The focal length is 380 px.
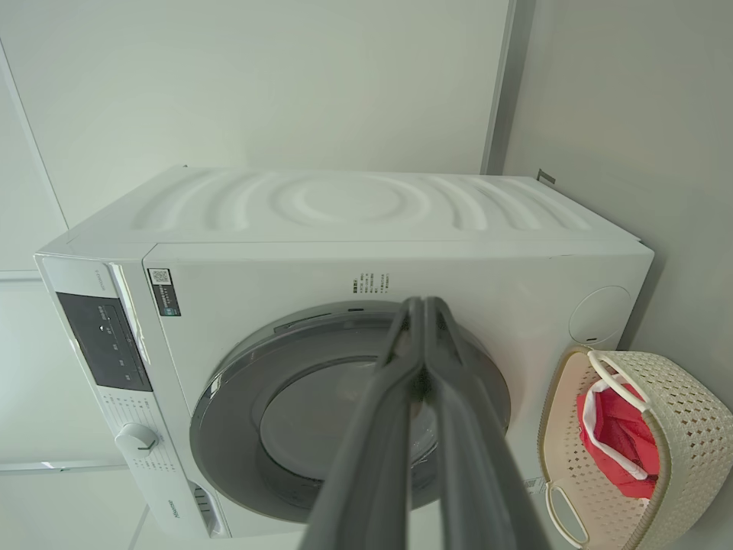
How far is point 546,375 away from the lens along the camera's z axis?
0.559m

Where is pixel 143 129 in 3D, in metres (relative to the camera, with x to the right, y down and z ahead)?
(-0.526, -0.343, 0.932)

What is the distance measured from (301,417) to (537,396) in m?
0.367

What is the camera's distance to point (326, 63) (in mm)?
891

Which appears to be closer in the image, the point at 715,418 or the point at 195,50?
the point at 715,418

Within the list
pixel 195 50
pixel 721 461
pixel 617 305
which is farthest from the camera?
pixel 195 50

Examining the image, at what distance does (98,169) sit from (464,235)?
3.034 ft

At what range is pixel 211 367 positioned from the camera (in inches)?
19.33

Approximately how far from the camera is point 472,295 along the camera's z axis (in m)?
0.482

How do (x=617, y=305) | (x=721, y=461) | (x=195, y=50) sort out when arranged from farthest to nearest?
(x=195, y=50) → (x=617, y=305) → (x=721, y=461)

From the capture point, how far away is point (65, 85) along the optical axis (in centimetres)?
87.8

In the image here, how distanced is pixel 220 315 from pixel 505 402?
0.391 m

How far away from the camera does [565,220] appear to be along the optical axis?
58.0 centimetres

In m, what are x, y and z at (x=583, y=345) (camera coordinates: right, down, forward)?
(0.316, 0.104, 0.524)

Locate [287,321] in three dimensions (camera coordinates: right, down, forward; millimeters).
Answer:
(-98, 57, 476)

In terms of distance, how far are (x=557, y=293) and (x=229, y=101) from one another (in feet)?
2.772

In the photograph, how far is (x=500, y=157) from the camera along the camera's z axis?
3.326 feet

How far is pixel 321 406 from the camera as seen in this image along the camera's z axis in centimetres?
56.2

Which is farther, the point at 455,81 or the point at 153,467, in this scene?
the point at 455,81

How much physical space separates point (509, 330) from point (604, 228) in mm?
231

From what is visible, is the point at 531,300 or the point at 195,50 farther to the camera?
the point at 195,50

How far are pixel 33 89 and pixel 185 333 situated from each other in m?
0.819

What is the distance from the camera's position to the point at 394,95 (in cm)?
92.8
